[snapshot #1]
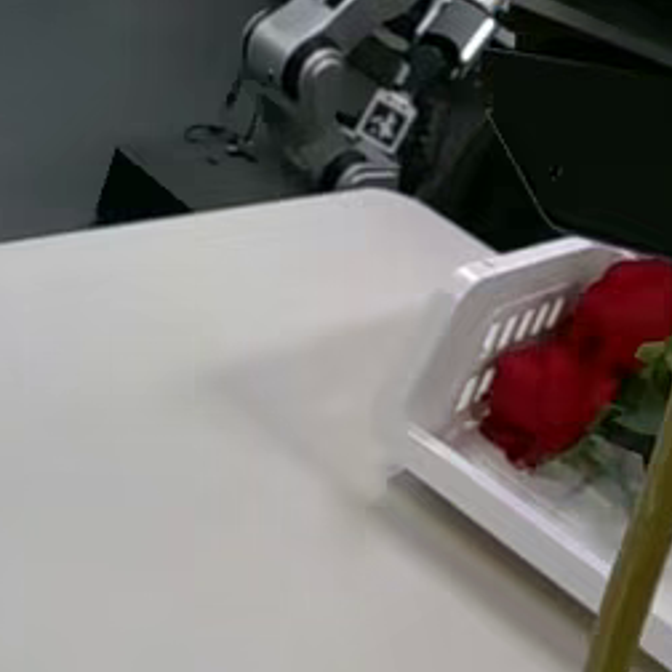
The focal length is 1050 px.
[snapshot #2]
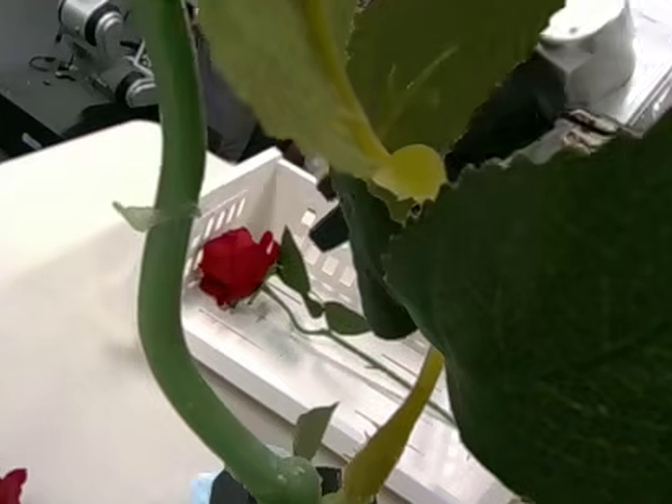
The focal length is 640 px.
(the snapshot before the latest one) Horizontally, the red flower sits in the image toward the right.
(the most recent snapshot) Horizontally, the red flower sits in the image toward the left.
